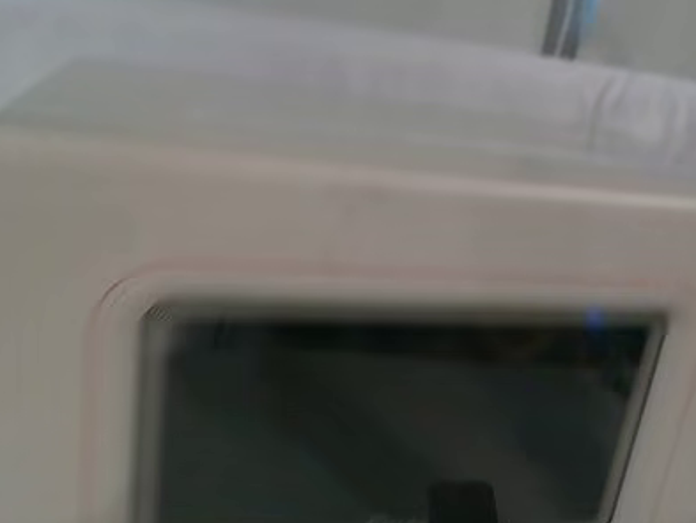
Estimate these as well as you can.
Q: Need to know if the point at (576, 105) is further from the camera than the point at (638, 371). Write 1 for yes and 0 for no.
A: 1
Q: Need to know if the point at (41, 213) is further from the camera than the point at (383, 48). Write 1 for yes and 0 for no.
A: 0
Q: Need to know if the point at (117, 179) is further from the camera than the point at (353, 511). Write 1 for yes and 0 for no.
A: 0
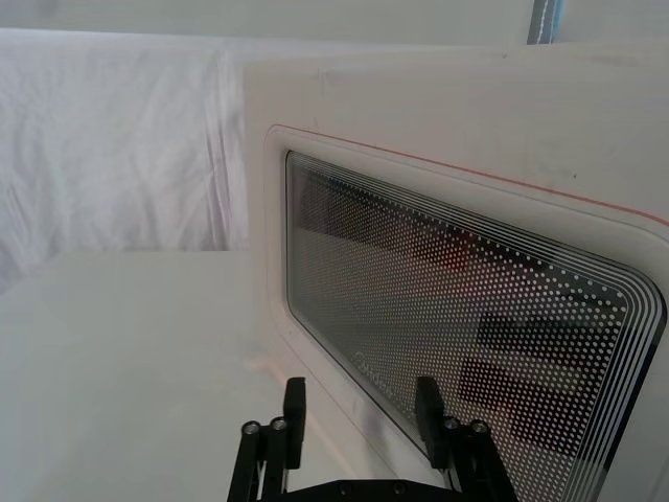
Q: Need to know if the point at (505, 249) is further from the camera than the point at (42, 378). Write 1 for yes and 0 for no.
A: 0
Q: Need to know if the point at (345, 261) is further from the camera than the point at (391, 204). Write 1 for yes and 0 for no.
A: 1
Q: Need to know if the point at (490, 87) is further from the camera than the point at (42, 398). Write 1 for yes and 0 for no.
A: 0
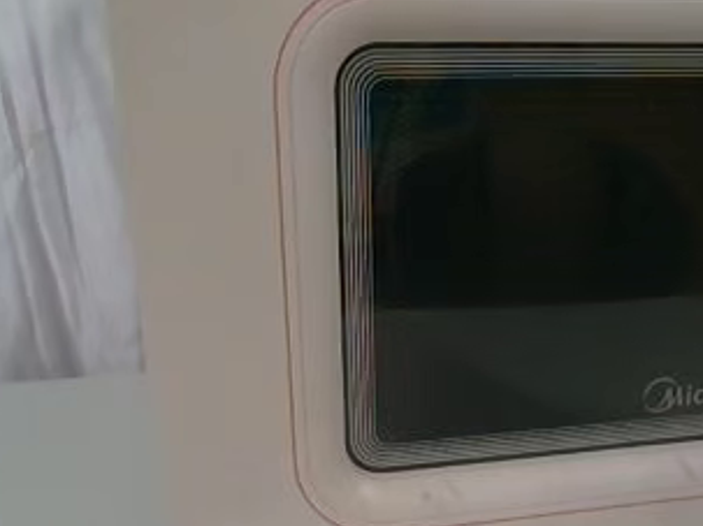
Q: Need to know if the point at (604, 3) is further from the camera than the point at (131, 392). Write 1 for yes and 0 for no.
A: 0
